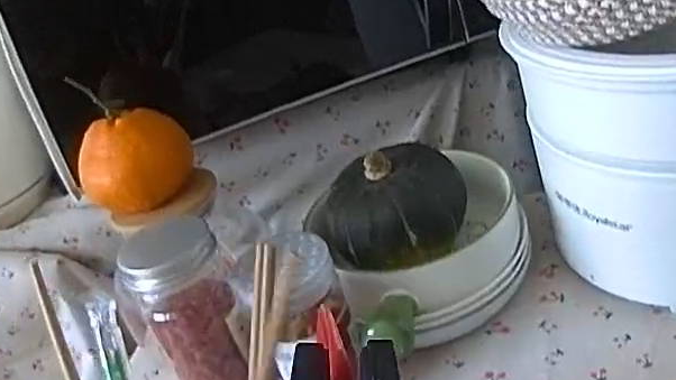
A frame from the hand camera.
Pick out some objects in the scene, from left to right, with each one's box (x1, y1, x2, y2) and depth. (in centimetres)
- orange fruit: [76, 108, 195, 213]; 44.7 cm
- glass jar: [234, 231, 350, 345]; 38.1 cm
- dark green pumpkin: [305, 143, 468, 271]; 44.8 cm
- white bowl: [337, 150, 524, 318]; 42.7 cm

